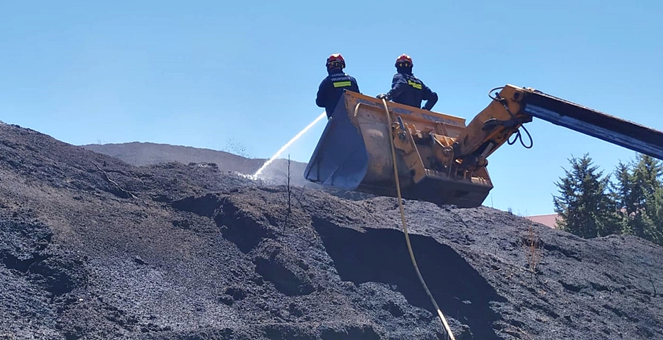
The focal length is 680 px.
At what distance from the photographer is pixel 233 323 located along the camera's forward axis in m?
5.93

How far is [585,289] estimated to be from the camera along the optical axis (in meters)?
9.08

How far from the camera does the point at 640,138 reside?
19.7ft

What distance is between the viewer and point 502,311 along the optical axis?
7.62 meters

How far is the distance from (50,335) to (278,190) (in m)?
5.04

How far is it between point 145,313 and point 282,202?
3.50 meters

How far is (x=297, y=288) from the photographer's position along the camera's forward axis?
22.5 ft

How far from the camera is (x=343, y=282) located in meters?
7.31

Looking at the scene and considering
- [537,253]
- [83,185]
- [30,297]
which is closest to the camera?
[30,297]

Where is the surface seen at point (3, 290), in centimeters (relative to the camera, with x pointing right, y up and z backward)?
(-272, -100, -555)

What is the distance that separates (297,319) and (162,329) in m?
1.29

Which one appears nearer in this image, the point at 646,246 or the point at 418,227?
the point at 418,227

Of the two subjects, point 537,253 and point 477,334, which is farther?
point 537,253

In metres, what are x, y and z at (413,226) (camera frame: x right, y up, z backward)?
(1.24, -0.85, -10.17)

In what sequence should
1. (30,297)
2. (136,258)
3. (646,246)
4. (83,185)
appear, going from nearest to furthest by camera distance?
(30,297)
(136,258)
(83,185)
(646,246)

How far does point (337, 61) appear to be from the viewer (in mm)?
10136

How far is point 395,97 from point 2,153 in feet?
17.9

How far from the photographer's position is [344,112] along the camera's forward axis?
8910mm

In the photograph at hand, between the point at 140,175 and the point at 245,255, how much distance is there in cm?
271

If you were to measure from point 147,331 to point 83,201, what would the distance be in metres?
2.87

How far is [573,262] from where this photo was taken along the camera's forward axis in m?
10.1

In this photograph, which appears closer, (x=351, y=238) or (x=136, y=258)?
(x=136, y=258)

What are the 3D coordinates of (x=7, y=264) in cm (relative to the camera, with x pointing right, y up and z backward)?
(-288, -84, -596)
